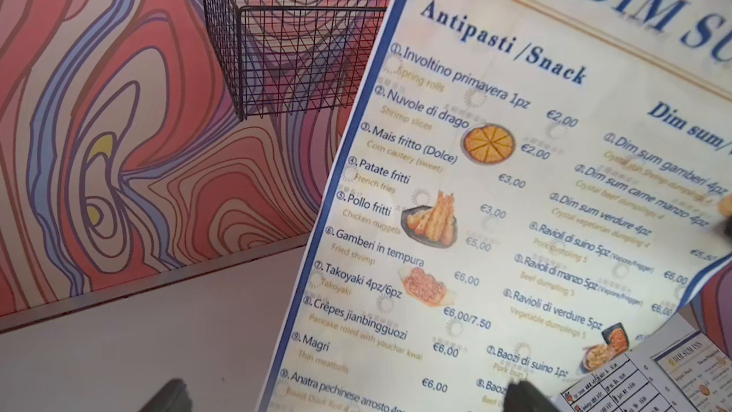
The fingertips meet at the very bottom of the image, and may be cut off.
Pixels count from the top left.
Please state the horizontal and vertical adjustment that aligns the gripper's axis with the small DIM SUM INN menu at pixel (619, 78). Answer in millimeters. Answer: You'd move 104 mm to the right and 55 mm up.
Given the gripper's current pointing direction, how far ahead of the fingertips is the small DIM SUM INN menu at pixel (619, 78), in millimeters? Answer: About 83 mm.
